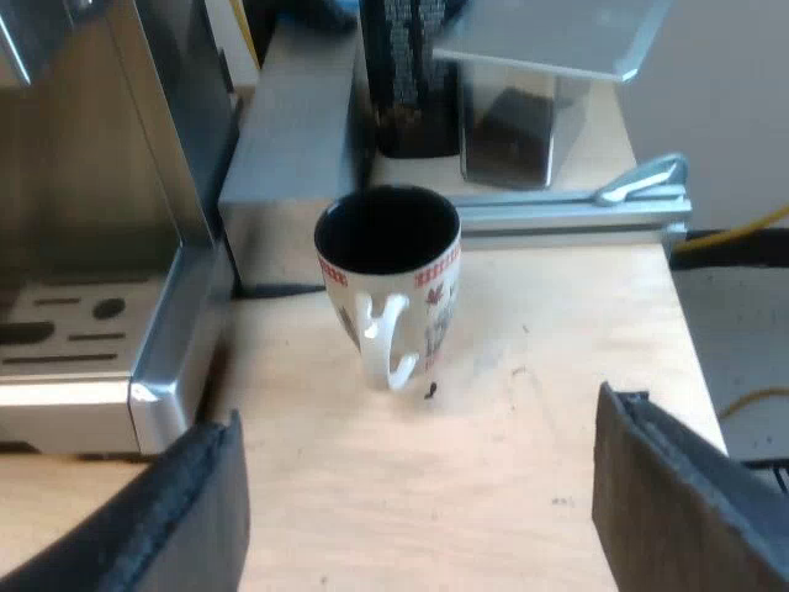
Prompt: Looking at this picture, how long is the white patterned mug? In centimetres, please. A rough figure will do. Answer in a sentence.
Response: I'd say 12 cm.

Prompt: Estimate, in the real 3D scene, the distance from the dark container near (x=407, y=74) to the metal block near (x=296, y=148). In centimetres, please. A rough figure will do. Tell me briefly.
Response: About 12 cm, straight-line.

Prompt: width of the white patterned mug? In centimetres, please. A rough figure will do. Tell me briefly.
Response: Approximately 7 cm.

